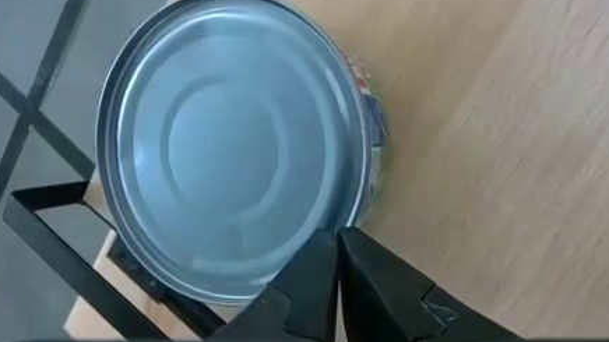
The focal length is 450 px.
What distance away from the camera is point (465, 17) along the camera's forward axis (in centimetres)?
12.4

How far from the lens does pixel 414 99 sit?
0.132m

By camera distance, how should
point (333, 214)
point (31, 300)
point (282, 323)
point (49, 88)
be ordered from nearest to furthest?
point (282, 323), point (333, 214), point (49, 88), point (31, 300)

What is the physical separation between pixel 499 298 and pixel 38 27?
1.738 m

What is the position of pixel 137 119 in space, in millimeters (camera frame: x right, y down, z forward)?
(-48, -15, 129)

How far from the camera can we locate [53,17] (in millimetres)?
1461

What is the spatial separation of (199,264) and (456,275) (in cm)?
7.4

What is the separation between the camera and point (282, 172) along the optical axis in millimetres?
120

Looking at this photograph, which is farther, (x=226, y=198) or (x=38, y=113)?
(x=38, y=113)

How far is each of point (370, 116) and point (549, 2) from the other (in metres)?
0.055

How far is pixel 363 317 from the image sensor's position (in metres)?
0.081

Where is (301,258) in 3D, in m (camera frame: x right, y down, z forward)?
(-0.001, 0.017, 0.086)

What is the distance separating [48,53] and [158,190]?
162.7 cm

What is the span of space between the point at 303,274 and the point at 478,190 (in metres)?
0.070

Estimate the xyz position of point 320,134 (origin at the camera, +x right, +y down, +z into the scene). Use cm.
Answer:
(0.4, -0.9, 11.5)

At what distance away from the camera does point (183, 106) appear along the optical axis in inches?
4.92

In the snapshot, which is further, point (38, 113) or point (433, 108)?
point (38, 113)

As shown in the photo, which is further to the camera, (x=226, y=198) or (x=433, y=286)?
(x=226, y=198)

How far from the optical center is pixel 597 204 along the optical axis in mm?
117

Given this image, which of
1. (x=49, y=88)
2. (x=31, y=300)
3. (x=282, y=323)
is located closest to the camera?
(x=282, y=323)

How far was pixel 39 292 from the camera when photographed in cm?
161.3

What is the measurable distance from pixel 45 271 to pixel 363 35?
1783 millimetres

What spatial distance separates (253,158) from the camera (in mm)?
122
